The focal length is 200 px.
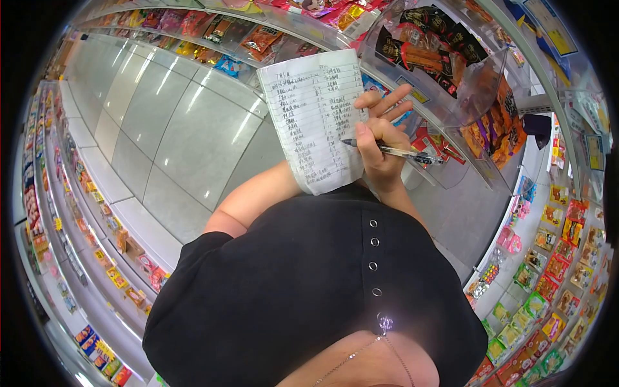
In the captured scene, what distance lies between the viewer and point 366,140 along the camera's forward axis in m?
0.222

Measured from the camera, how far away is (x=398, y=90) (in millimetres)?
226

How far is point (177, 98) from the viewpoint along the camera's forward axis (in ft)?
3.647

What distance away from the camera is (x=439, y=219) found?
1288 mm

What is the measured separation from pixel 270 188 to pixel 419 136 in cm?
58.4

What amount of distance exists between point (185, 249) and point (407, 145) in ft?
1.049

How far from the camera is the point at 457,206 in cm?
124.5

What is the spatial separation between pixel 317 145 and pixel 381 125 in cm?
9.1

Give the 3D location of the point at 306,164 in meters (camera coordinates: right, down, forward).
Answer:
(-0.012, -0.045, 0.266)

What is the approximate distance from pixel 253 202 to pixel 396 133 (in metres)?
0.226

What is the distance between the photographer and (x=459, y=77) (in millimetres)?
316

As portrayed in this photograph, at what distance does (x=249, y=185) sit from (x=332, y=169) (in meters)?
0.134

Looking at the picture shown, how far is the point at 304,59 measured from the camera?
20.0cm

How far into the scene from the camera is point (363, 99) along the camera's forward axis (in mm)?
241

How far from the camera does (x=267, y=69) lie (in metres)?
0.191

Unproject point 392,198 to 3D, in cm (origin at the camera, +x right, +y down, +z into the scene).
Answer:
(11.7, 0.0, 28.7)

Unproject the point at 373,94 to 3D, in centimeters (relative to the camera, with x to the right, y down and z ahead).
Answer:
(8.1, -14.5, 24.1)

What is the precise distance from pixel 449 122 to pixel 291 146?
15.12 inches
